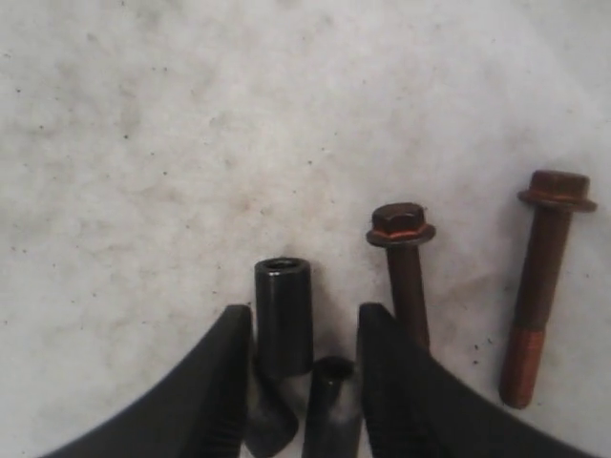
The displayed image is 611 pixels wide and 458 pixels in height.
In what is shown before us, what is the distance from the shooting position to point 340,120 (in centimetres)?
14.8

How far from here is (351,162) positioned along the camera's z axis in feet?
0.489

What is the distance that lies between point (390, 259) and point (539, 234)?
4.4 centimetres

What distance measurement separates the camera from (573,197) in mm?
132

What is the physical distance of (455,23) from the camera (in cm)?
14.2

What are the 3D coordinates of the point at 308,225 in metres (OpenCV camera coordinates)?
(0.001, 0.006, 0.153)

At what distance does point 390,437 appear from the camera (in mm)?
88

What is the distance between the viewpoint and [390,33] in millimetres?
143

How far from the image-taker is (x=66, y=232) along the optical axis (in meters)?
0.159

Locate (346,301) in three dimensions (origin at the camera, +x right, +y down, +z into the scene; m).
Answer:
(0.013, 0.032, 0.155)

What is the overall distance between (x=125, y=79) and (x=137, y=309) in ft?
0.250

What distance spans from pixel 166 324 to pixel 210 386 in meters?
0.089

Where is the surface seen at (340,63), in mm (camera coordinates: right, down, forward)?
(10, -44, 146)

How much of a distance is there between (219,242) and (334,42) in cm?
7.4

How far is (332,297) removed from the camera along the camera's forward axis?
0.155m

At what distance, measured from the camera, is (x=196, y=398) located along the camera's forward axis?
0.075m

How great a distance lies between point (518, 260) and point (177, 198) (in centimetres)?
11.2
